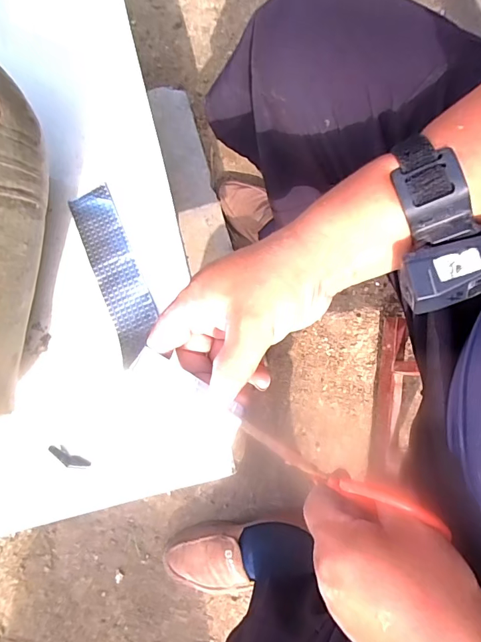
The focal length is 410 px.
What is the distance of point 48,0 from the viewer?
46.6 centimetres

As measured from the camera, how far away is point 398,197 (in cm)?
24.7

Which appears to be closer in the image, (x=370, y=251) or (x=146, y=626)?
(x=370, y=251)

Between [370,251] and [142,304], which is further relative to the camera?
[142,304]

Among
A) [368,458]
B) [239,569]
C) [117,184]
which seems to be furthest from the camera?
[368,458]

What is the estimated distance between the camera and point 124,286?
0.39 metres

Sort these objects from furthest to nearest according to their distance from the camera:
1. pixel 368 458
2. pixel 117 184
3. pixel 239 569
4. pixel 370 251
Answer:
1. pixel 368 458
2. pixel 239 569
3. pixel 117 184
4. pixel 370 251

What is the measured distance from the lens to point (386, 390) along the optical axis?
68.4 cm

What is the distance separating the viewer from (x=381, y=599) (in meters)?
0.21

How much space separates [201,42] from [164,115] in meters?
0.21

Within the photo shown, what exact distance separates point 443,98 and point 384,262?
12.7 cm

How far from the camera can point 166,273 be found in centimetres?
38.5

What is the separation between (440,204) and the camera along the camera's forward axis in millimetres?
242

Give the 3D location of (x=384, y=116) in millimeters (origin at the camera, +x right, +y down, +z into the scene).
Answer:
(104, -147, 299)

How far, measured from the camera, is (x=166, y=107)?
78.8 cm

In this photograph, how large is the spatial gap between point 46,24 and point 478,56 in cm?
44.7

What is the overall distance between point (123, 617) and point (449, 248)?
723 mm

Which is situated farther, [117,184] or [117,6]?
[117,6]

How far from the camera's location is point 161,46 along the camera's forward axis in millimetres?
853

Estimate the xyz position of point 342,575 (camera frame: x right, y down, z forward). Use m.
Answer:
(0.056, 0.139, 0.226)

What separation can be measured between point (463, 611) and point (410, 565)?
0.03m

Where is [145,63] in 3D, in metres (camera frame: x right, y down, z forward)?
(-0.194, -0.523, 0.843)

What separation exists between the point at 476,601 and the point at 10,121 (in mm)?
380
